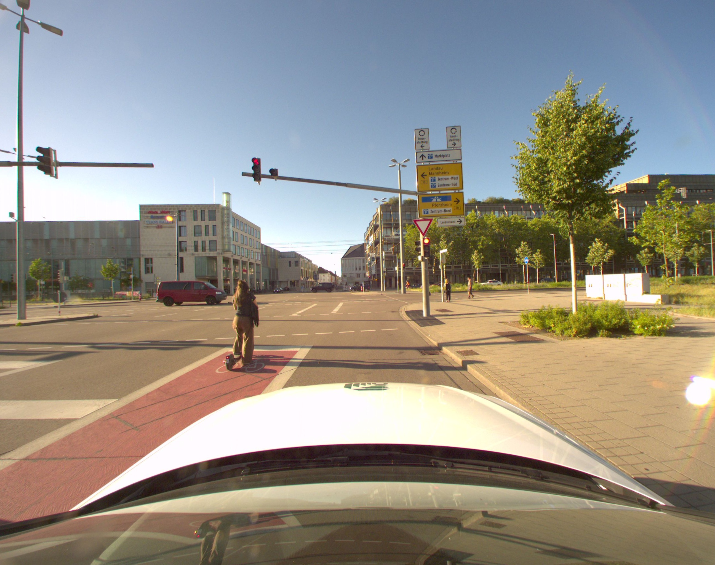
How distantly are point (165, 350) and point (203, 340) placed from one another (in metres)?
1.24

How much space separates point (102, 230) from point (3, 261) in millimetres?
20694

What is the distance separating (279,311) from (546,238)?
2513 inches

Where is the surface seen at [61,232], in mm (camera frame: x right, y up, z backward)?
(-66523, 10478, -59091)

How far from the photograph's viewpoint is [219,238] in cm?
6180

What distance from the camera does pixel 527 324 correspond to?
788 cm

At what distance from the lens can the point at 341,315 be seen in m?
12.3

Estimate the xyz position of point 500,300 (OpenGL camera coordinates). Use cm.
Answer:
(881, -122, -1713)

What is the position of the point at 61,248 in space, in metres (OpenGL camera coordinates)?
(-66.44, 6.96, -59.01)

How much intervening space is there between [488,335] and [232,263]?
70.8m

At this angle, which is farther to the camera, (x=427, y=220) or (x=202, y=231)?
(x=202, y=231)

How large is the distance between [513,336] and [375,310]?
323 inches

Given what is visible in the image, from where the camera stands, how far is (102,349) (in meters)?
6.28

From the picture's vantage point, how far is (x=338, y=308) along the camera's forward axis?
50.7 feet

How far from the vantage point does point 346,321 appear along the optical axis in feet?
33.5

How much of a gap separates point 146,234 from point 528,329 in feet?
250

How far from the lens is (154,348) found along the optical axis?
6389 mm

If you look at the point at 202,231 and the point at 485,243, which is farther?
the point at 202,231

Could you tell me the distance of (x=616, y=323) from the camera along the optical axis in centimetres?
634

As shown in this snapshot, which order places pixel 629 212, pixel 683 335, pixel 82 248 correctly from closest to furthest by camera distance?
pixel 683 335 < pixel 82 248 < pixel 629 212

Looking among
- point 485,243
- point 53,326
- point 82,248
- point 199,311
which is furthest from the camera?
point 82,248

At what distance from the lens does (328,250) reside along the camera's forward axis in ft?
112

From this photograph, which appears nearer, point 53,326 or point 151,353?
point 151,353
